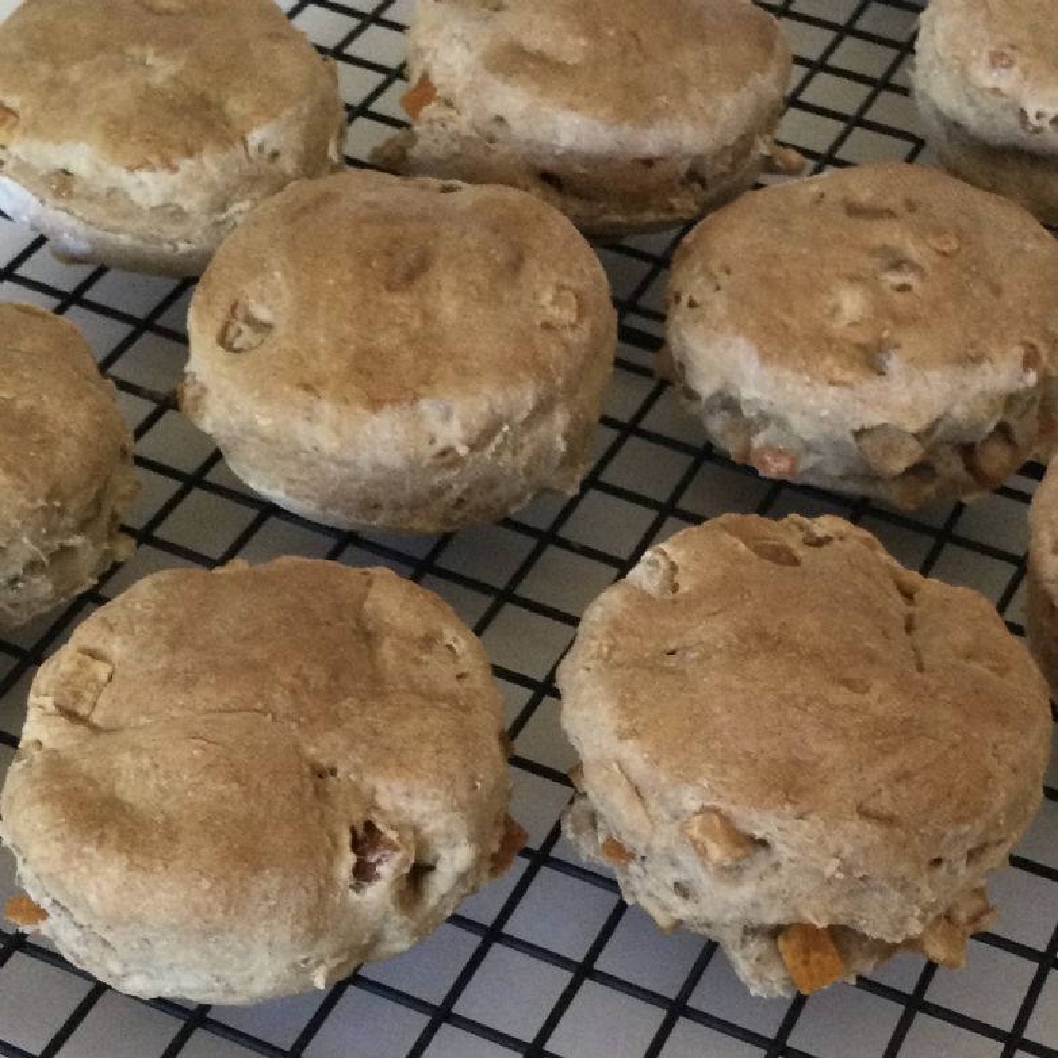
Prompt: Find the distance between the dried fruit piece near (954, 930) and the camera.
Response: I'd say 34.4 cm.

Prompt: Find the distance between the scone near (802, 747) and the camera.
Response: I'd say 33.2 cm.

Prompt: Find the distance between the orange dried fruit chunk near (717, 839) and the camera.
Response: I'd say 32.8 cm.

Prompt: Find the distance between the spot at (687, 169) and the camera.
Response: I'd say 42.6 cm.

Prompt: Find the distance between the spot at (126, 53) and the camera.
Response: I'd say 42.1 cm.

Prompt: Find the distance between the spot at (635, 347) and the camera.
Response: I'd say 43.9 cm.

